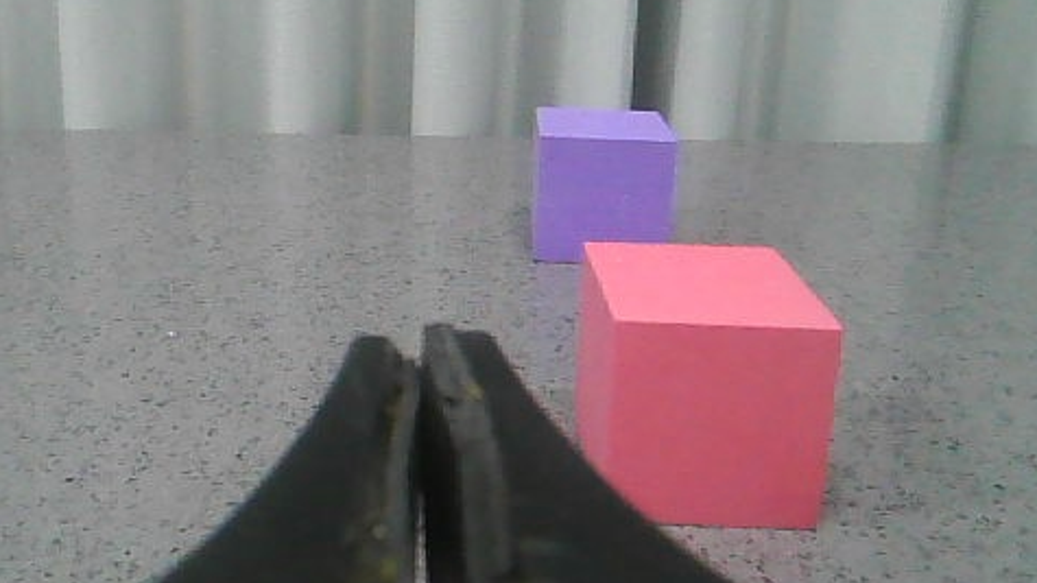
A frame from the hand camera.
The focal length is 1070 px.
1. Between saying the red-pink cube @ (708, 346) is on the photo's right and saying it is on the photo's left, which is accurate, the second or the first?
the first
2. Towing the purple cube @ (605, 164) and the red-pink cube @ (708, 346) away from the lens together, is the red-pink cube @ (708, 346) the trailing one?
yes
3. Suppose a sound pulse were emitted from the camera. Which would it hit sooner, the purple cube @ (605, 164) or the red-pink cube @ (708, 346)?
the red-pink cube
